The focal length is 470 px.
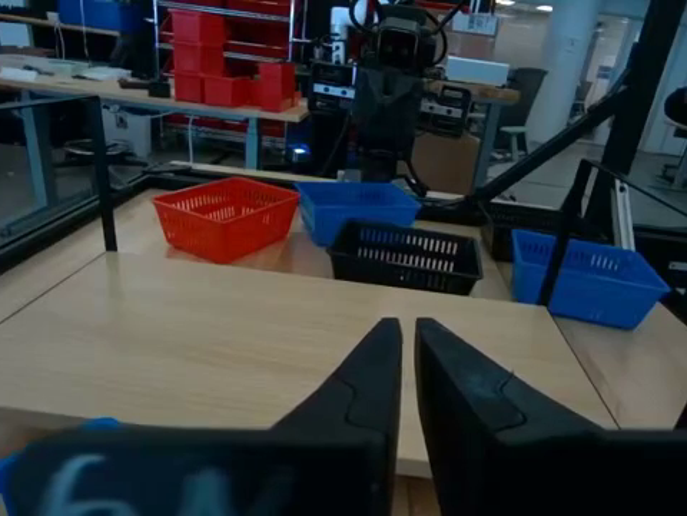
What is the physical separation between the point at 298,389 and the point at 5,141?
14.773 feet

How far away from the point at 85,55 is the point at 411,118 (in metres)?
4.126

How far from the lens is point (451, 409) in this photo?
7.5 centimetres

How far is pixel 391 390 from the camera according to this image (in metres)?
0.069

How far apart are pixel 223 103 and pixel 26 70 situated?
1.147 metres

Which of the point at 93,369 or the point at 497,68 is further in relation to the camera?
the point at 497,68

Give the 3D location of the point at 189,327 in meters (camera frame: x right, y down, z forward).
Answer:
(-0.111, 0.051, 0.344)

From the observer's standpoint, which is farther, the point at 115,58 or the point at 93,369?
the point at 115,58

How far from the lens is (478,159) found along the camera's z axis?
224.1 centimetres

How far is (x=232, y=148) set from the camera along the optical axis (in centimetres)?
449.5

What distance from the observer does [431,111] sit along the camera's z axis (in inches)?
21.42

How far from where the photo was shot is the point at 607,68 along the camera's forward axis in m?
3.628

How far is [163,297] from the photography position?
0.379 meters

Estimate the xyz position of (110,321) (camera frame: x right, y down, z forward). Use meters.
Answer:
(-0.166, 0.046, 0.341)

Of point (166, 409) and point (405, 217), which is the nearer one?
point (166, 409)

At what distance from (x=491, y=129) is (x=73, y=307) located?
210.9 cm

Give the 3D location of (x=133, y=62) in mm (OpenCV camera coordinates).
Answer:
(-1594, -1491, 3634)

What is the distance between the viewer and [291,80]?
235.9 centimetres

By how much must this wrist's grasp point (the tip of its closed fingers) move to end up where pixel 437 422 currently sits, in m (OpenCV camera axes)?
(0.000, 0.010, -0.025)

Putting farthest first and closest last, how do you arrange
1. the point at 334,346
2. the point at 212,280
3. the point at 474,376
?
the point at 212,280 > the point at 334,346 > the point at 474,376

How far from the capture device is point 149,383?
286 millimetres

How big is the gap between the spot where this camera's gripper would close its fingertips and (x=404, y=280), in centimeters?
37.5

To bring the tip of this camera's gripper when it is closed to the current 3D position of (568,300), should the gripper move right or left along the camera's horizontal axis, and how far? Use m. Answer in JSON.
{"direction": "right", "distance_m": 0.225}

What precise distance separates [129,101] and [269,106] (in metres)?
0.653

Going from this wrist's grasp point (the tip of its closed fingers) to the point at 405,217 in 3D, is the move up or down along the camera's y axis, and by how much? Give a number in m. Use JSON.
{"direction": "up", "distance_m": 0.075}

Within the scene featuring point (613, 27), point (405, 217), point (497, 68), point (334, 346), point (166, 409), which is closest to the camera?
point (166, 409)

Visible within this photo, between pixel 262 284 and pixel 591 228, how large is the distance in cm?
55.7
